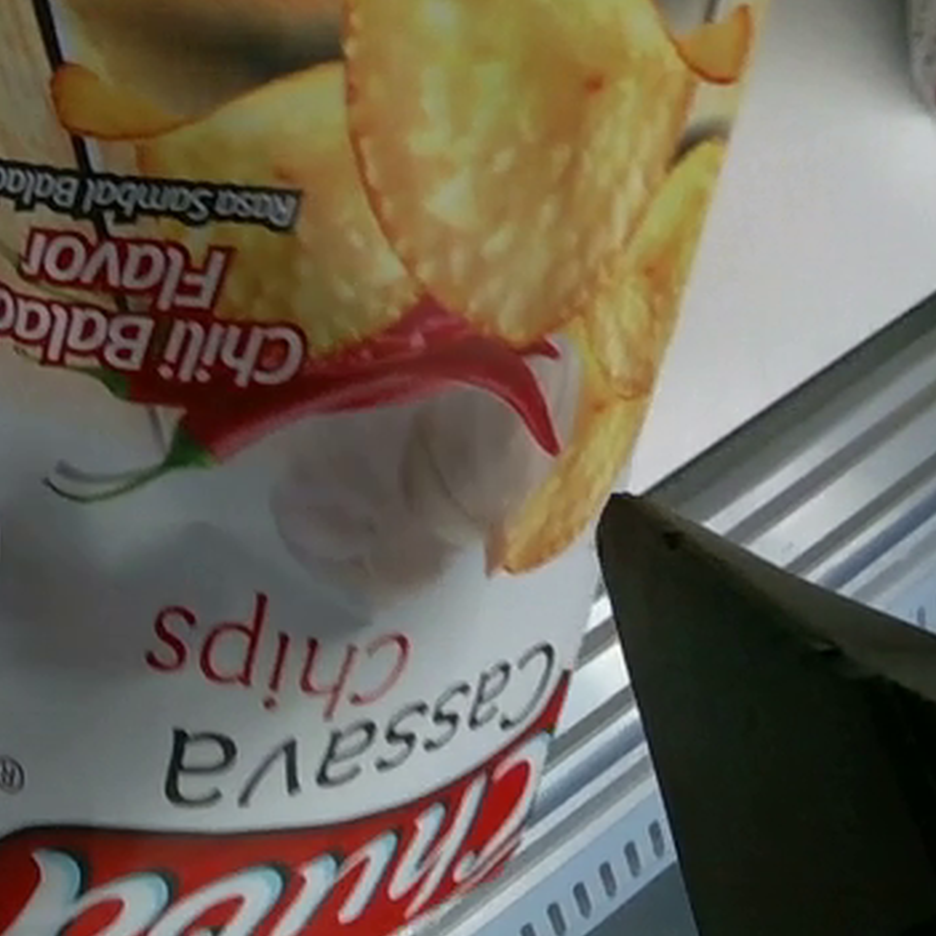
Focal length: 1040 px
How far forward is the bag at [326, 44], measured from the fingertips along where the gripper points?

1.2 in.

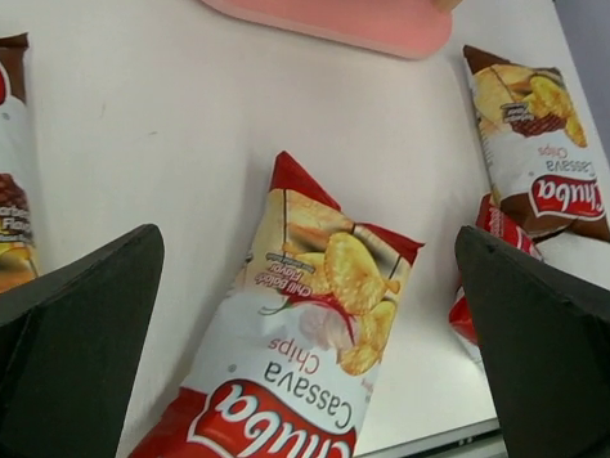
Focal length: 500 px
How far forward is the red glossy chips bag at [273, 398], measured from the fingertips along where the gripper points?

0.9 in.

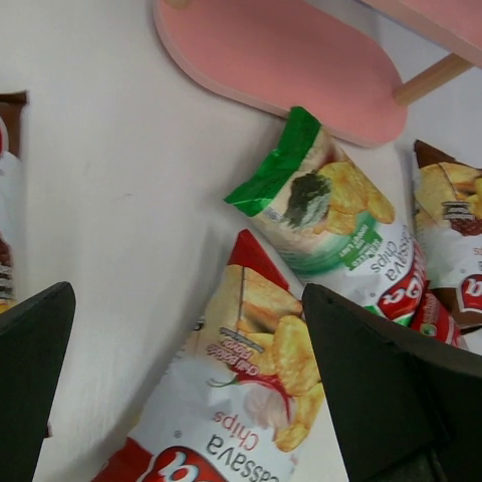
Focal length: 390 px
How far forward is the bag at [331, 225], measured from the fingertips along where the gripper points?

7.2 in.

